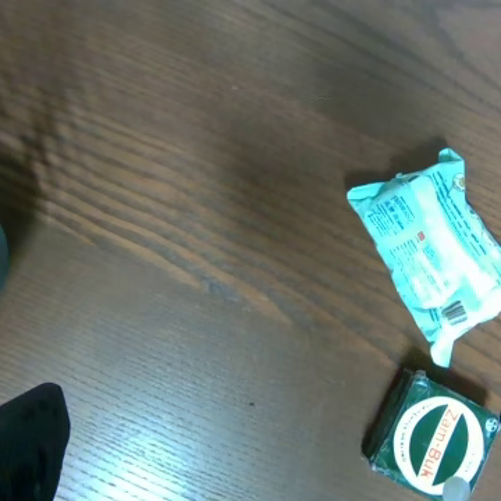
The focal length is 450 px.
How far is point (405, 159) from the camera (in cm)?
31.8
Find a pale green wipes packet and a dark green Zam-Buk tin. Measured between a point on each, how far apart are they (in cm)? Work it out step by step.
Pale green wipes packet: pixel (459, 283), depth ≈ 27.2 cm
Dark green Zam-Buk tin: pixel (427, 443), depth ≈ 26.7 cm
Gap in the image plane ≈ 9.7 cm
Depth gap = 27.2 - 26.7 = 0.5 cm
Distance = √(gap in the image plane² + depth gap²) = √(9.7² + 0.5²) = 9.7 cm
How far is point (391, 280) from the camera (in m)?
0.30
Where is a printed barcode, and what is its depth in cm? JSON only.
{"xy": [455, 313], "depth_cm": 27.2}
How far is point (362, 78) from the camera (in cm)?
32.3
